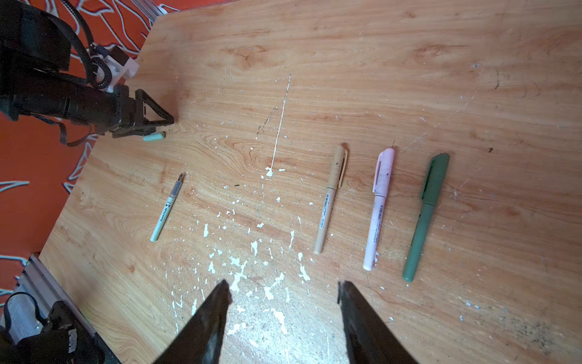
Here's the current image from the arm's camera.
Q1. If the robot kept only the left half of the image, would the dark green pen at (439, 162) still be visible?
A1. No

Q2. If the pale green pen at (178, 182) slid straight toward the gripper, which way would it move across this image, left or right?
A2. Right

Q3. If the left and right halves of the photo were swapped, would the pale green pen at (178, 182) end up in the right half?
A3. Yes

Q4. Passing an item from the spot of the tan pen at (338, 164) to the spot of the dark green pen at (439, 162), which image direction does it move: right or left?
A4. Right

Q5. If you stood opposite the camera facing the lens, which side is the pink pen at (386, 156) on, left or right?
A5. Left

